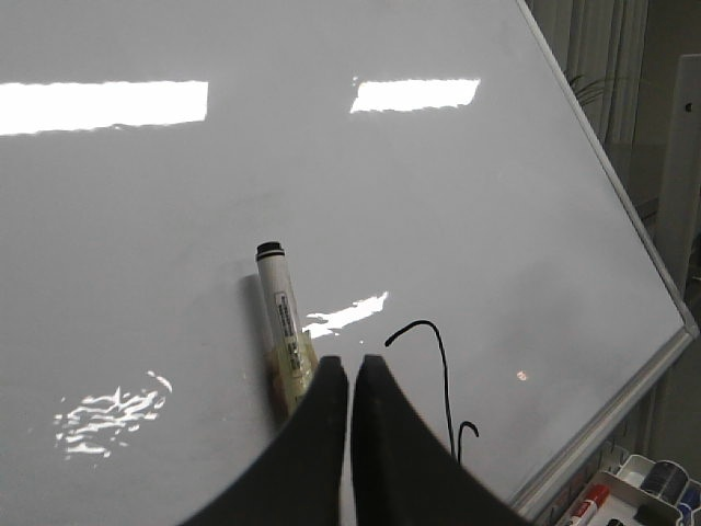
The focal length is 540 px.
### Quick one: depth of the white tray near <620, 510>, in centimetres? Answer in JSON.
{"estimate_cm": 55.6}

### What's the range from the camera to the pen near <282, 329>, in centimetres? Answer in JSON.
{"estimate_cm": 26.9}

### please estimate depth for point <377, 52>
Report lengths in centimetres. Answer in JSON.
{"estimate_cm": 42.4}

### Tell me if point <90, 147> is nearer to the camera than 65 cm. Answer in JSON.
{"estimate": true}

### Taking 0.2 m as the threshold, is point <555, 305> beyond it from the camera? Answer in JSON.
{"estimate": true}

